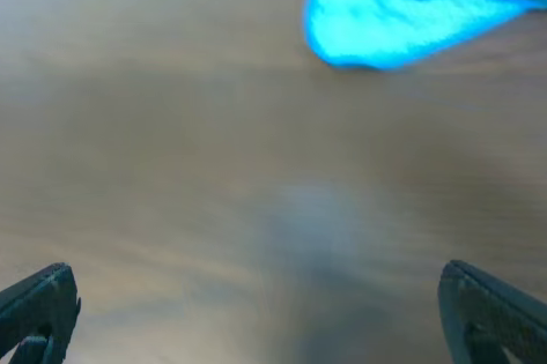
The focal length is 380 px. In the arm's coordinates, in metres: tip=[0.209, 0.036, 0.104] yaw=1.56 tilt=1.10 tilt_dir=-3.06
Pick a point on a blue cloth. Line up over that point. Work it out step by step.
Blue cloth: at (383, 17)
Going straight down, the gripper lands: below the picture
Error right in the picture ~ 0.092 m
Error up in the picture ~ 0.252 m
Picture right, in the arm's axes = (cos(yaw), sin(yaw)) = (cos(1.56), sin(1.56)) = (0.011, 1.000)
Picture up, in the arm's axes = (-sin(yaw), cos(yaw)) = (-1.000, 0.011)
Move = error right * picture right + error up * picture up = 0.092 * (0.011, 1.000) + 0.252 * (-1.000, 0.011) = (-0.251, 0.095) m
New position = tip + move = (0.209, 0.036) + (-0.251, 0.095) = (-0.042, 0.131) m
Length of the move = sqrt((-0.251)**2 + 0.095**2) = 0.268 m
Lined up already (within 0.02 m)? 0.268 >= 0.02, so no
